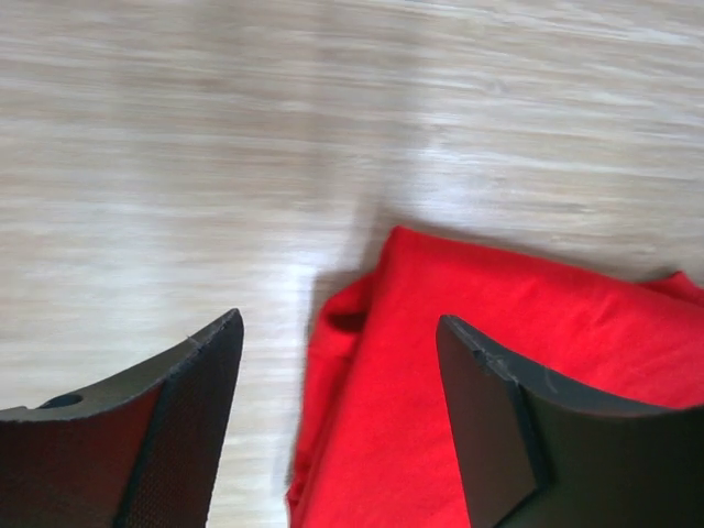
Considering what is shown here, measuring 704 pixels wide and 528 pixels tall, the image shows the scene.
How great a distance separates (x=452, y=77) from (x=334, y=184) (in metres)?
0.072

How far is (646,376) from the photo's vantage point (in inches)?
10.31

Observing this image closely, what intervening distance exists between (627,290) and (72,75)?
0.283m

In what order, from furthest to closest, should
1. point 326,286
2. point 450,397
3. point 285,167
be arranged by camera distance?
point 326,286, point 285,167, point 450,397

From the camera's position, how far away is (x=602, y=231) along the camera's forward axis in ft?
0.780

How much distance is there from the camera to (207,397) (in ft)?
0.355

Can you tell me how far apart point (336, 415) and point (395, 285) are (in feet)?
0.288

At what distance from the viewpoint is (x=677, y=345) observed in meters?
0.253

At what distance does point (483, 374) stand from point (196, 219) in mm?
155

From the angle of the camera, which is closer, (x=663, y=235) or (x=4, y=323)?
(x=4, y=323)

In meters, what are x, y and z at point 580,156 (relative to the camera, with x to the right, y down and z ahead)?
(0.116, -0.056, 0.219)

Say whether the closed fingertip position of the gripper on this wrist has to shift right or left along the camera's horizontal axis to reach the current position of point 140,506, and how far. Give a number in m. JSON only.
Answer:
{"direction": "left", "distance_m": 0.033}

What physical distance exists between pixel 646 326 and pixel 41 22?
320 mm

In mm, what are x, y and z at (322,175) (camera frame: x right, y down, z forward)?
(-14, -43, 205)

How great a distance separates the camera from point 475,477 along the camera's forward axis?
107 mm

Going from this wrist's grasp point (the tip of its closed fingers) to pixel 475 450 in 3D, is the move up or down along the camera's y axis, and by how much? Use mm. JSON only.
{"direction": "down", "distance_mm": 28}

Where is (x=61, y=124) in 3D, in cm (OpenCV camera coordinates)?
(-12.4, -6.0, 18.1)

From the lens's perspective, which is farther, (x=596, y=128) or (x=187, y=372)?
(x=596, y=128)

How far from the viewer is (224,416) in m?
0.125

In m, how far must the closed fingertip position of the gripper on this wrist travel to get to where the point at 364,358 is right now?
0.086

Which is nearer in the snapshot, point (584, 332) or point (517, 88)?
point (517, 88)

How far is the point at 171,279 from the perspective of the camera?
8.45 inches

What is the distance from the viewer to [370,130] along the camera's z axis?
0.200m

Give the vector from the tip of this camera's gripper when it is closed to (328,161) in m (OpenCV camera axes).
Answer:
(-0.008, -0.068, 0.053)

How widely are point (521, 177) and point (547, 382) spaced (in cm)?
15.8

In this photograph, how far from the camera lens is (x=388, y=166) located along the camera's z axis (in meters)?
0.207

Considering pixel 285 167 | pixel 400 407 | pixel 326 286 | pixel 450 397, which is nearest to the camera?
pixel 450 397
